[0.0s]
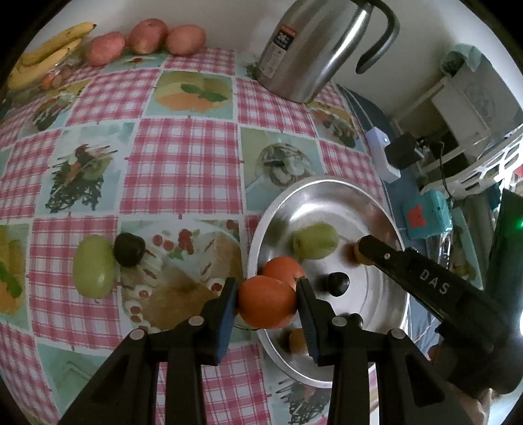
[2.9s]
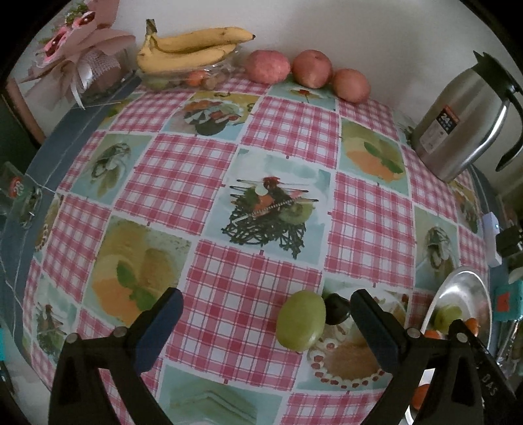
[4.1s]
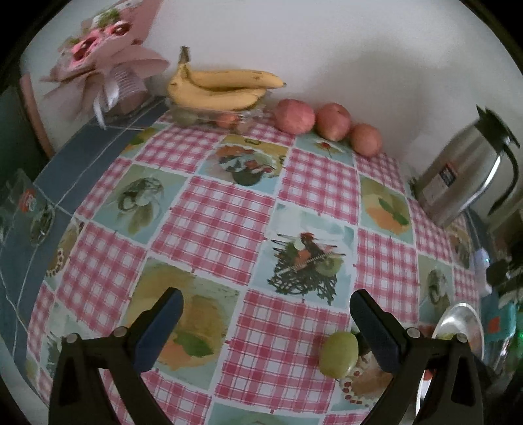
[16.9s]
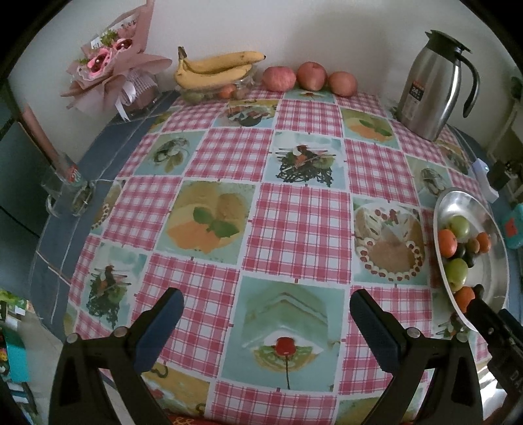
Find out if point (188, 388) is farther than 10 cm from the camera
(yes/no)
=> yes
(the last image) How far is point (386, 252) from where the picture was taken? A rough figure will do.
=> 22 cm
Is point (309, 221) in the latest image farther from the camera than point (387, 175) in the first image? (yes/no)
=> no
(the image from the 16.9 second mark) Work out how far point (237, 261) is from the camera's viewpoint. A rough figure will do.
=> 23 cm
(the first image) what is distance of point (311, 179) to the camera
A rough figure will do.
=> 20 cm
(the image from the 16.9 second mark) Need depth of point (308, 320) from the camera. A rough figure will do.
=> 19 cm
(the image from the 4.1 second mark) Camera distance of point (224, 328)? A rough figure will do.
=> 18 cm
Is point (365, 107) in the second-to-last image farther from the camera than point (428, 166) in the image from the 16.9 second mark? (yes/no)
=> yes
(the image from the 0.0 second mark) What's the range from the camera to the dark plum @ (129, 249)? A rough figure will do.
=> 13 cm
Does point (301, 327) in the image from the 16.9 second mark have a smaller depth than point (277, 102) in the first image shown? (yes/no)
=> yes
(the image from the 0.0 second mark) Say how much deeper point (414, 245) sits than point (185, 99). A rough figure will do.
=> 11 cm
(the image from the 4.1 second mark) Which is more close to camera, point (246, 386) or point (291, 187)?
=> point (246, 386)
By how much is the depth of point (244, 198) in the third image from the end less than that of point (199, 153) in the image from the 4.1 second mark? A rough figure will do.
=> 8 cm
